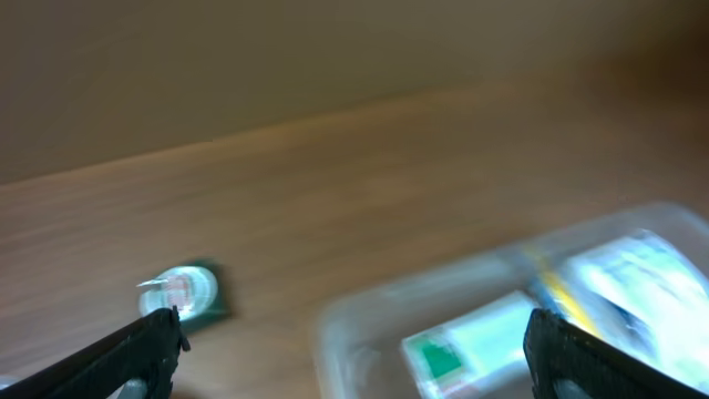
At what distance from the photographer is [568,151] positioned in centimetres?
47.3

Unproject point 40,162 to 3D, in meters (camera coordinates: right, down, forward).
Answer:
(-0.400, -0.048, 0.452)

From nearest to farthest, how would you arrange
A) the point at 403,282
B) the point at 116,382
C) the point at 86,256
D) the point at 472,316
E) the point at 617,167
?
1. the point at 116,382
2. the point at 472,316
3. the point at 403,282
4. the point at 86,256
5. the point at 617,167

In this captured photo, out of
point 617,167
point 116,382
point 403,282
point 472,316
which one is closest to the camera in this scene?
point 116,382

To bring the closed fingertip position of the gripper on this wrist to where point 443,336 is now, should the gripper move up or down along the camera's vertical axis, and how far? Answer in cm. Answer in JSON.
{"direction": "down", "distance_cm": 8.0}

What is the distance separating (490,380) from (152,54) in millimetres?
457

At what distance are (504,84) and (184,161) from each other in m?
0.489

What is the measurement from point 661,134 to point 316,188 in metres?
0.477

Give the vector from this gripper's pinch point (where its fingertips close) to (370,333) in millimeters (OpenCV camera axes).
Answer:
(15, 91, 242)

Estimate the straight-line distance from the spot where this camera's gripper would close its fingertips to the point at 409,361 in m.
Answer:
0.255

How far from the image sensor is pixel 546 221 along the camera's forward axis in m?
0.407

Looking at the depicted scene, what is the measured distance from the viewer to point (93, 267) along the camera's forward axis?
386 millimetres

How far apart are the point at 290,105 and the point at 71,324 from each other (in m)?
0.347

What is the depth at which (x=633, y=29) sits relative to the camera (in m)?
0.565

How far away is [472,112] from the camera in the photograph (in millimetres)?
525

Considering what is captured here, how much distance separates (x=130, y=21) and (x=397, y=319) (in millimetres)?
396

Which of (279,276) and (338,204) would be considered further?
(338,204)

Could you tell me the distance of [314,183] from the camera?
17.72 inches

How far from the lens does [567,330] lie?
7.8 cm

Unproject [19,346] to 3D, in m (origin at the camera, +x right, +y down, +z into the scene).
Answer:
(-0.317, 0.138, 0.336)

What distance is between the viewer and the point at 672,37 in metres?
0.606

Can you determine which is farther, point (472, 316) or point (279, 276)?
point (279, 276)

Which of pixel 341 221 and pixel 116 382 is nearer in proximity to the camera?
pixel 116 382

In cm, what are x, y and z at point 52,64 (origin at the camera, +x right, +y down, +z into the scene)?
(-31.3, -14.0, 36.8)

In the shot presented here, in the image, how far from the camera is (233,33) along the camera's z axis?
39.5 cm

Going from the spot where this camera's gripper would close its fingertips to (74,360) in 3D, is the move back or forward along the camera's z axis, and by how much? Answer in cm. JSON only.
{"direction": "back", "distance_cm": 3.0}

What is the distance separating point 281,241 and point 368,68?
0.844ft
